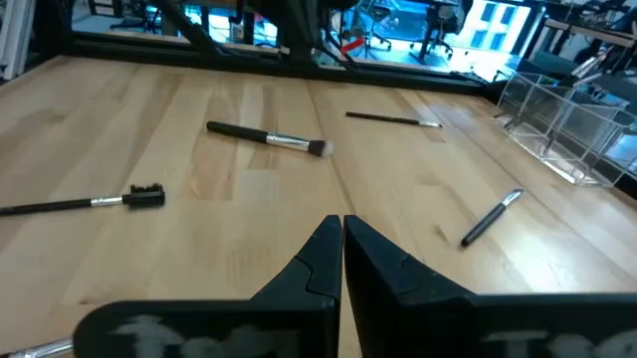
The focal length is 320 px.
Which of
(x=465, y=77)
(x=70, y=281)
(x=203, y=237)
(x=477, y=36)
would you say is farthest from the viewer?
(x=477, y=36)

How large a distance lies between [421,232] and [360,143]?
0.147 m

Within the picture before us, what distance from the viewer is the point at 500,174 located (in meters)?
0.371

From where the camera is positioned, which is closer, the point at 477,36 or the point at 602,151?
the point at 602,151

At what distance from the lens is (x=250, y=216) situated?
0.254 m

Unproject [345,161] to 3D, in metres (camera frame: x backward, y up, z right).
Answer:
(-0.344, 0.016, 0.031)

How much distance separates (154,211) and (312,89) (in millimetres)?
332

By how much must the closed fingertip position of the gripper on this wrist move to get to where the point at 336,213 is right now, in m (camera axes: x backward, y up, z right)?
(-0.162, -0.012, 0.006)

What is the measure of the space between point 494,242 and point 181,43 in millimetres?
551

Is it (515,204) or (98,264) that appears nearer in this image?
(98,264)

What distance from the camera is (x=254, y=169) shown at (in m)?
0.307

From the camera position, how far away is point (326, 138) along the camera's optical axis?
0.381m

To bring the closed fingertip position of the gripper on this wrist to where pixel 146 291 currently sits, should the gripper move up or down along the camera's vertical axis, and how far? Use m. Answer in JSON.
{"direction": "down", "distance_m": 0.049}

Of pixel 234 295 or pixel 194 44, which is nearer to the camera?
pixel 234 295

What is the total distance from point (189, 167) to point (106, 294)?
13.5 centimetres

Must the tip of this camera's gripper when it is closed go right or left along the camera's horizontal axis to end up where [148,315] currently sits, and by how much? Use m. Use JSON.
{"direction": "left", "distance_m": 0.028}

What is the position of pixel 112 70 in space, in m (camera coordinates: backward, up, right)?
(-0.459, 0.152, -0.291)

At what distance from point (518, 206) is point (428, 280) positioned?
31.4 cm

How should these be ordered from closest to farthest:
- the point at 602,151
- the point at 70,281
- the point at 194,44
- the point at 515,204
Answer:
1. the point at 70,281
2. the point at 515,204
3. the point at 602,151
4. the point at 194,44

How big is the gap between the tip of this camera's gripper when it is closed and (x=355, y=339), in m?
0.105

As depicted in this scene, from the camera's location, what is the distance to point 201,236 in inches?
9.02

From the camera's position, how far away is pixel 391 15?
13.834 ft

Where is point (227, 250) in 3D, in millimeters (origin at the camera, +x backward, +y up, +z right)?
(-222, -51, -61)

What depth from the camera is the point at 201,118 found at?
37.6 centimetres

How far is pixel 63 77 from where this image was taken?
41.5cm

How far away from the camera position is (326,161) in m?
0.338

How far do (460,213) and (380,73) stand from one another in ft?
1.163
